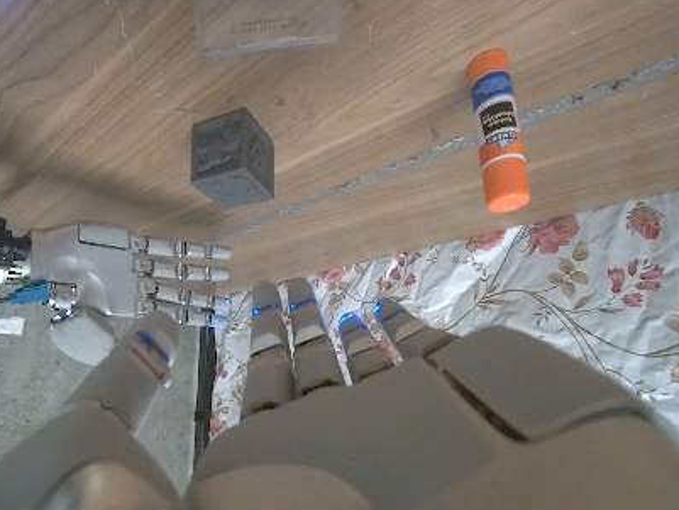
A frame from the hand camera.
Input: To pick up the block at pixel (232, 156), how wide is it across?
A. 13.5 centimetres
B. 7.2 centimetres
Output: B.
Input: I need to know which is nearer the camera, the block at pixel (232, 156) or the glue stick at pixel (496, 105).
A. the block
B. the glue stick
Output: B.
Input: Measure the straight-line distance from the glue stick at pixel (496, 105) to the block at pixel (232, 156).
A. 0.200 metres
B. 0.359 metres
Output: A.
